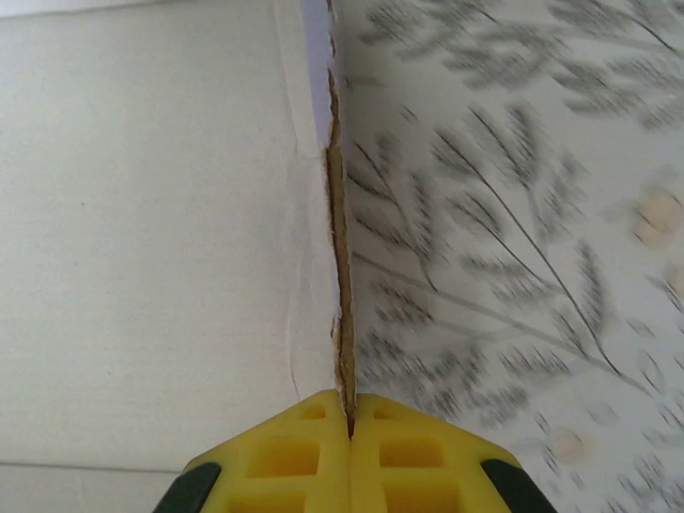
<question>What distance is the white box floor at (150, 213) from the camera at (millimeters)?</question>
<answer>118 mm.</answer>
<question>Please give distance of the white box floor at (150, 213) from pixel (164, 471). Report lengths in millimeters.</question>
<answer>83 mm.</answer>
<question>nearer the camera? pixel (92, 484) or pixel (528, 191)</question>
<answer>Pixel (528, 191).</answer>
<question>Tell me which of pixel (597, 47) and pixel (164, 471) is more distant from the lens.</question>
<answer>Pixel (164, 471).</answer>
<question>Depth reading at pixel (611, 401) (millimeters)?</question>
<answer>115 mm.</answer>
